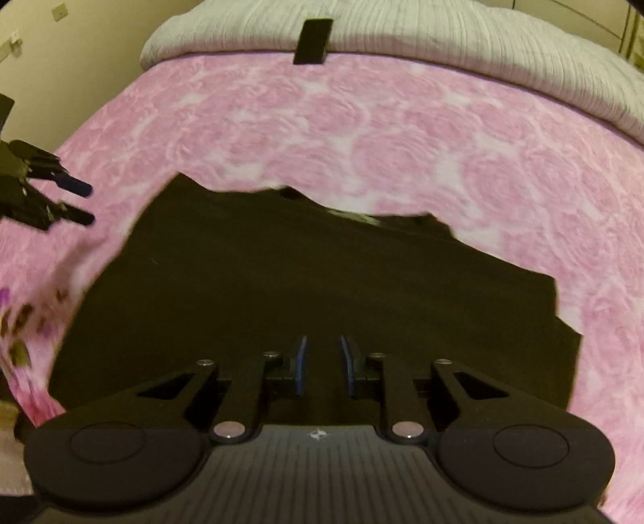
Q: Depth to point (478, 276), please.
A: 26.7 centimetres
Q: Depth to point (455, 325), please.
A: 24.6 centimetres
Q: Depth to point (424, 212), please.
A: 32.3 centimetres
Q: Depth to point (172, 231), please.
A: 32.9 centimetres
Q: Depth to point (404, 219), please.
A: 31.3 centimetres
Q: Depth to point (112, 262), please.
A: 30.1 centimetres
